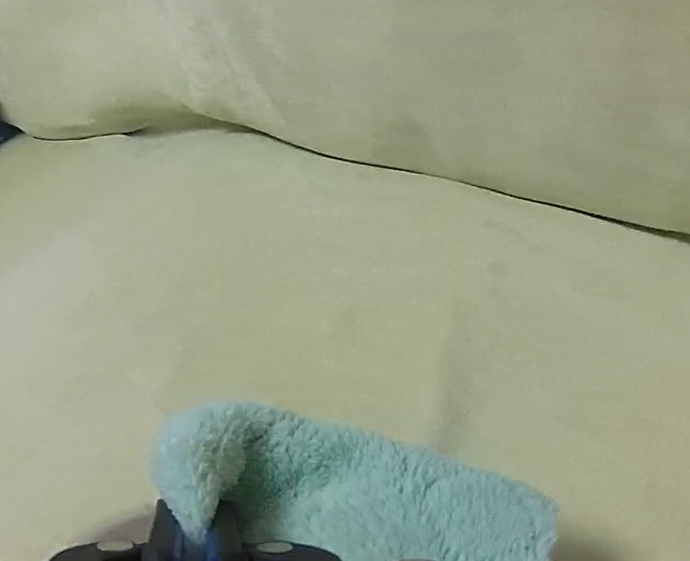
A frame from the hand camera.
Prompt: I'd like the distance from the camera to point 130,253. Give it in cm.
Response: 54.2 cm

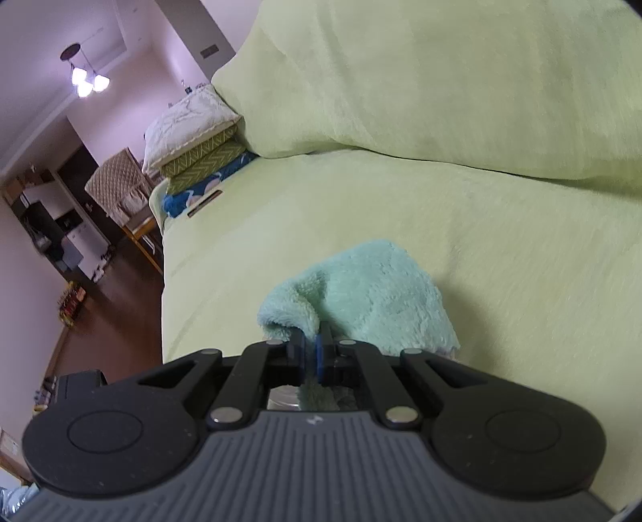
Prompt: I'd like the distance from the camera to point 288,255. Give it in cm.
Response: 46.4 cm

